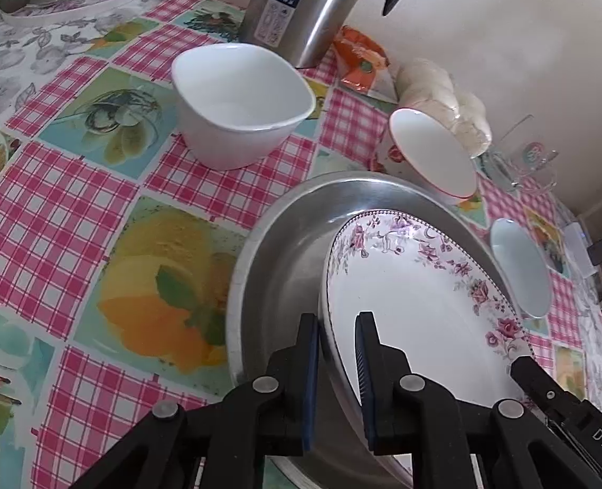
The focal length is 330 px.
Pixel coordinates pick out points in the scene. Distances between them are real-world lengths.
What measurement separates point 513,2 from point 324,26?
337 millimetres

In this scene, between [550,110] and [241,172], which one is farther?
[550,110]

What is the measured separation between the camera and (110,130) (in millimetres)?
233

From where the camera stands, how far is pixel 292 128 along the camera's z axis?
0.766 ft

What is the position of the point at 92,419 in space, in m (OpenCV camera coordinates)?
(-0.124, 0.101, 0.140)

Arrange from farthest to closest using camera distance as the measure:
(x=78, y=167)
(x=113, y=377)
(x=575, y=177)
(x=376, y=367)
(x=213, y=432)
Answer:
(x=575, y=177) → (x=78, y=167) → (x=113, y=377) → (x=376, y=367) → (x=213, y=432)

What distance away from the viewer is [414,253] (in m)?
0.211

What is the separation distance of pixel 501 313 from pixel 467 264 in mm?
46

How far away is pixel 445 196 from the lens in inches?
10.31

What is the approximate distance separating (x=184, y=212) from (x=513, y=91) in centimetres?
59.6

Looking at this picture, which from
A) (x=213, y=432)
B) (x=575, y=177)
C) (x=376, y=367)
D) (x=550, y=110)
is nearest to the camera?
(x=213, y=432)

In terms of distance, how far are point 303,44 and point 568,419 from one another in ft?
1.467

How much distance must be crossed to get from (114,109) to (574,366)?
0.653 metres

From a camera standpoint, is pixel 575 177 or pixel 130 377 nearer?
pixel 130 377

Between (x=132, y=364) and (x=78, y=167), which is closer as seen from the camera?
(x=132, y=364)

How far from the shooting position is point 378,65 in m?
0.381

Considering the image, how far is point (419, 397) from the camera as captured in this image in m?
0.069

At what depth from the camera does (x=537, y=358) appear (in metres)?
0.300

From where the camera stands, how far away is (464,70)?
465 mm

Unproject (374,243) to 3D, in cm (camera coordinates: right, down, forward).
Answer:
(4.4, -0.1, 19.1)

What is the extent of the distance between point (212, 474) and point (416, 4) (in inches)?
23.11

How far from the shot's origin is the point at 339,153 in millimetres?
322

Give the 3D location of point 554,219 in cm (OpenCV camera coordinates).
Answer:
(50.1, -4.7, 49.8)
